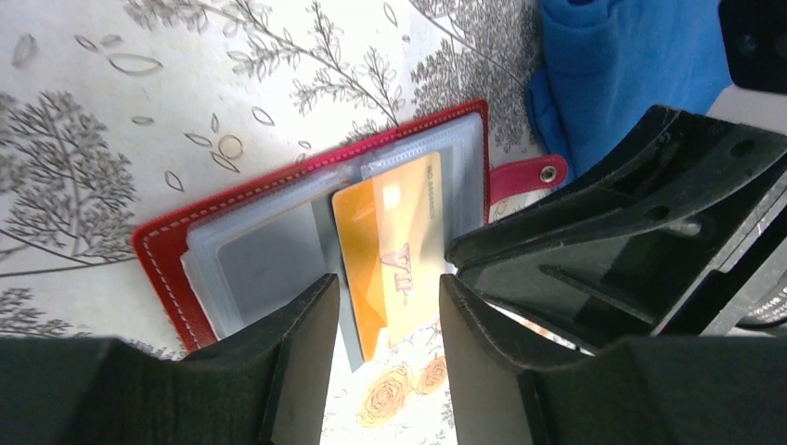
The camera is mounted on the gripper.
Input: Looking at the picture, would you say the tan-yellow credit card seen at (389, 208) is left or right of the blue cloth seen at (635, 57)?
Output: left
Input: Which way, up or down in the image, would the blue cloth seen at (635, 57) have to slide to end up at the tan-yellow credit card seen at (389, 208)?
Output: down
Input: Would a 1cm advance of the gripper leave its fingertips short of the spot where they're even with the tan-yellow credit card seen at (389, 208)?
Output: yes
